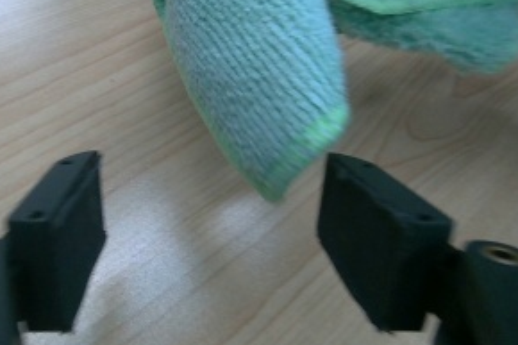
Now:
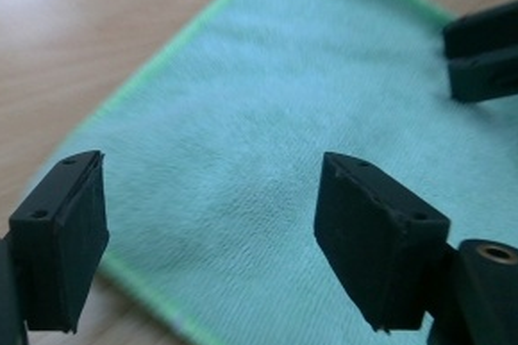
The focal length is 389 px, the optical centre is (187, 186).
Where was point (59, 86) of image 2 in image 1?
out of view
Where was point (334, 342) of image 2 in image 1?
hidden
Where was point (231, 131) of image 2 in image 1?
[13, 56]
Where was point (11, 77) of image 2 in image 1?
out of view
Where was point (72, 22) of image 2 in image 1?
out of view
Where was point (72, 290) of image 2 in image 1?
on the gripper
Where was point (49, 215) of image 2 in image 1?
on the gripper
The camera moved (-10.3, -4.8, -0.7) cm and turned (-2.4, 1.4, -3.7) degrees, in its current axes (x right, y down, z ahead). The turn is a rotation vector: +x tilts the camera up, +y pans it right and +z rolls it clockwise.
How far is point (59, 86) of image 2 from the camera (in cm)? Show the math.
In image 1: out of view, so can't triangulate
Estimated depth ≈ 18.3 cm
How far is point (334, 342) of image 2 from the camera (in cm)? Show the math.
In image 1: hidden, so can't triangulate
Estimated depth ≈ 14.4 cm
